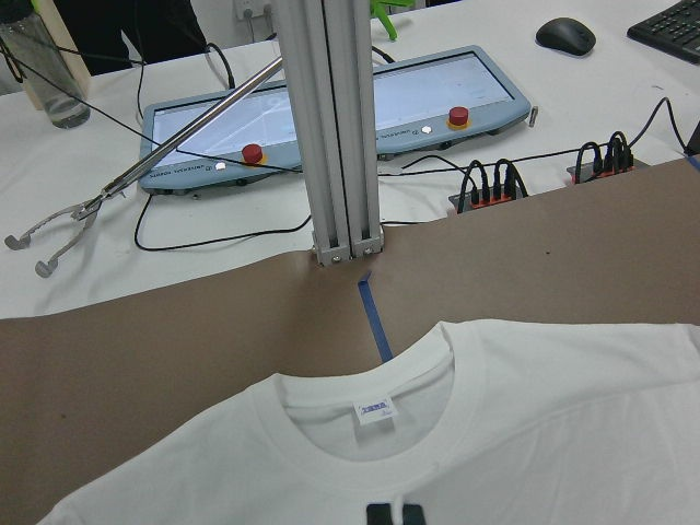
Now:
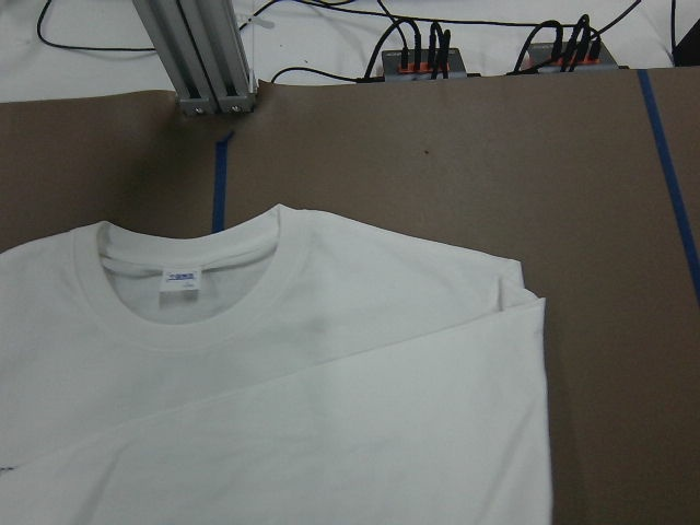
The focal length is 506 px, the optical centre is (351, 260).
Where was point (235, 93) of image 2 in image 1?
[369, 236]
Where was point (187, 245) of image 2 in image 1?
[366, 378]
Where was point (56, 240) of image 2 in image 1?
[233, 401]
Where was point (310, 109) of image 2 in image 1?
[431, 240]
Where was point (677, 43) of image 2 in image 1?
[686, 144]
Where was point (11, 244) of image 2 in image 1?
[186, 416]
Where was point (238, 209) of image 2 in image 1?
[400, 335]
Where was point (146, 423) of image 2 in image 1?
out of view
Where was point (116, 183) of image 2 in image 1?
[277, 336]
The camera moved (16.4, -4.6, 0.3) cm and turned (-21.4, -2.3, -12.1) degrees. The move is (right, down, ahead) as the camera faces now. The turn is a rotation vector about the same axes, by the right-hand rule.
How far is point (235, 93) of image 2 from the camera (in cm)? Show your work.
Match in image 1: (369, 236)
Lens distortion: small
Corrected for the turn = (369, 236) rotated by (21.4, 2.3, 12.1) degrees = (419, 42)
Shift in x = 419 - 235 = 184 px
Pixels from centre = 419 - 351 = 68 px
Depth = (focal length * move right - pixels from centre * move ahead) / shift = (506 * 16.4 - 68 * 0.3) / 184 = (8298.4 - 20.4) / 184 = 8278 / 184 = 45.0 cm
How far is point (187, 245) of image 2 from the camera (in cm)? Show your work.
Match in image 1: (366, 378)
Lens distortion: small
Corrected for the turn = (366, 378) rotated by (21.4, 2.3, 12.1) degrees = (381, 191)
Shift in x = 381 - 187 = 194 px
Pixels from centre = 381 - 351 = 30 px
Depth = (focal length * move right - pixels from centre * move ahead) / shift = (506 * 16.4 - 30 * 0.3) / 194 = (8298.4 - 9) / 194 = 8289.4 / 194 = 42.7 cm
